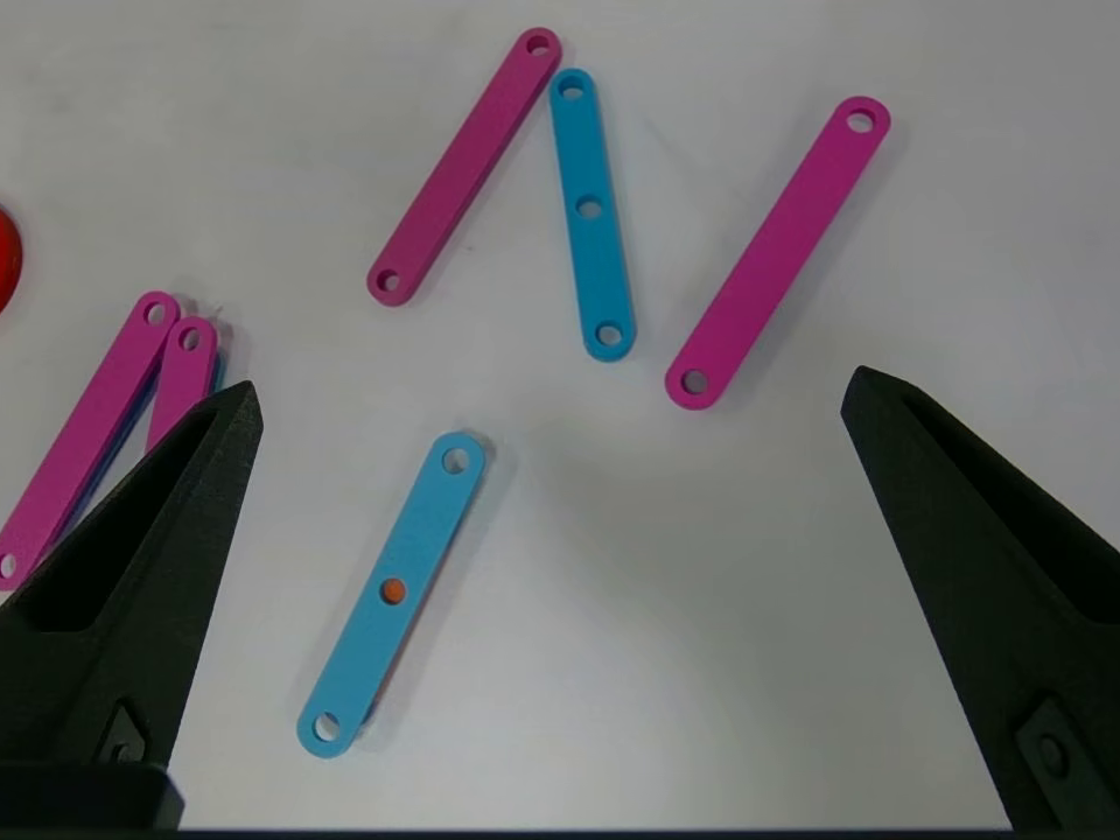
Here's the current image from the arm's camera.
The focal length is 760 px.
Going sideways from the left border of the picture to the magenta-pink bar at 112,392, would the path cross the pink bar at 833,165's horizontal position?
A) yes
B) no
B) no
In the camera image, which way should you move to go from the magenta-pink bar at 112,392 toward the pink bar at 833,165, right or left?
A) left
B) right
B) right
